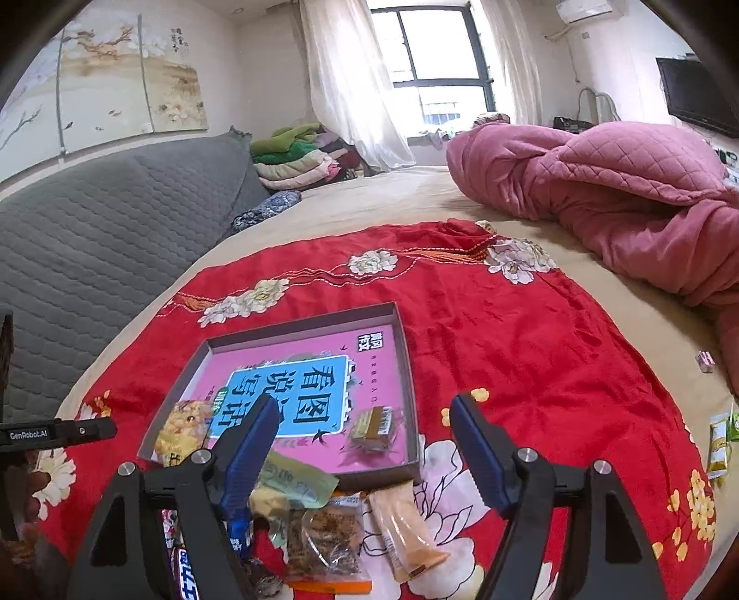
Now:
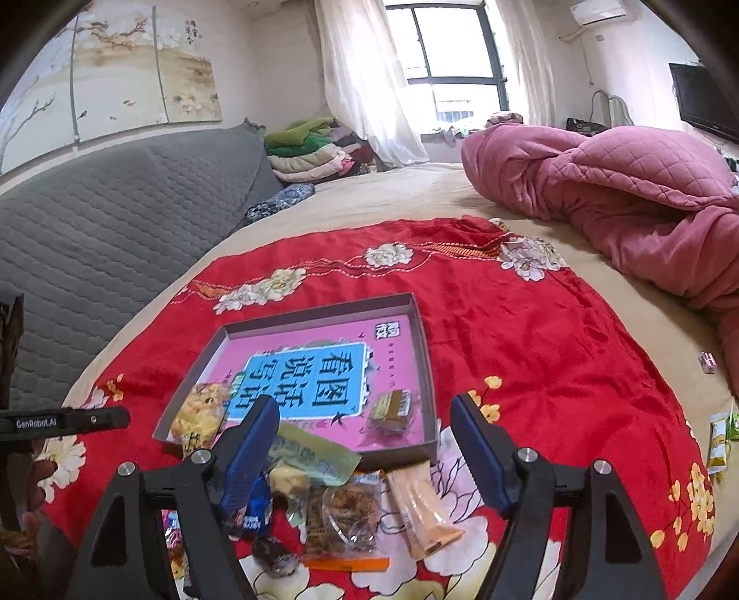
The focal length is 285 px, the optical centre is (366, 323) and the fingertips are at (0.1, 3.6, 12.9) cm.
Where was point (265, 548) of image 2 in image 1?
[248, 570]
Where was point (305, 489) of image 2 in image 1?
[285, 511]
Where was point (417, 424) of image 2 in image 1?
[400, 441]
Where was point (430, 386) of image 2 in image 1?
[412, 401]
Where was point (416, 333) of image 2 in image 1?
[399, 343]
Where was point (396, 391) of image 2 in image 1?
[377, 408]
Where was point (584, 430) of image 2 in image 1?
[577, 441]
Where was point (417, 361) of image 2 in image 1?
[401, 373]
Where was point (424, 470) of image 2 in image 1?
[406, 490]
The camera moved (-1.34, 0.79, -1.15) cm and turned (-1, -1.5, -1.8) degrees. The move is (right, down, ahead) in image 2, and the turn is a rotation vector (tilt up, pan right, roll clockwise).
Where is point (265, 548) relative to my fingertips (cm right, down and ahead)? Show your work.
Same point in image 1: (248, 570)
Lens distortion: too large to triangulate
Estimated depth ≈ 14.7 cm
Right of the camera ≈ -7.3 cm
Down from the camera ≈ 16.3 cm
Offset = (right, down, depth) − fingertips = (-7.3, 16.3, 14.7) − (0.1, 3.6, 12.9) = (-7.4, 12.7, 1.8) cm
Between the fingers? no
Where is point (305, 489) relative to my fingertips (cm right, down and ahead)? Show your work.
Same point in image 1: (285, 511)
Lens distortion: too large to triangulate
Estimated depth ≈ 18.8 cm
Right of the camera ≈ -4.7 cm
Down from the camera ≈ 12.7 cm
Offset = (right, down, depth) − fingertips = (-4.7, 12.7, 18.8) − (0.1, 3.6, 12.9) = (-4.8, 9.1, 5.9) cm
Between the fingers? no
